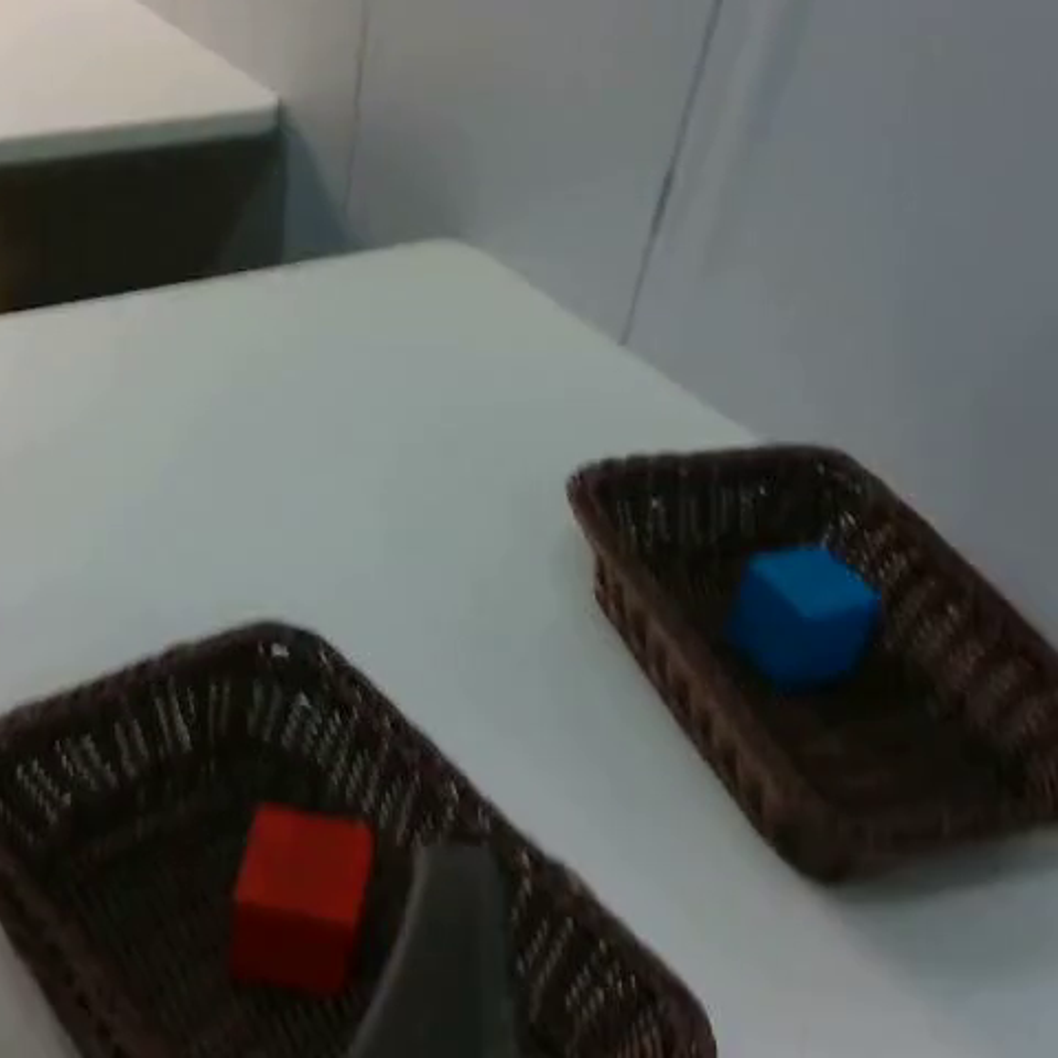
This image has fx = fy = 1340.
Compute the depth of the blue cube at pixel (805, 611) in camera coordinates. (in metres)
0.677
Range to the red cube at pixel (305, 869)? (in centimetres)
52.1
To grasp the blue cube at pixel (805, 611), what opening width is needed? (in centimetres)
6.8
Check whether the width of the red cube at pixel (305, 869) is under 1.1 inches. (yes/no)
No
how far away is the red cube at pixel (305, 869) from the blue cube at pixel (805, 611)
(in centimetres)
30.6
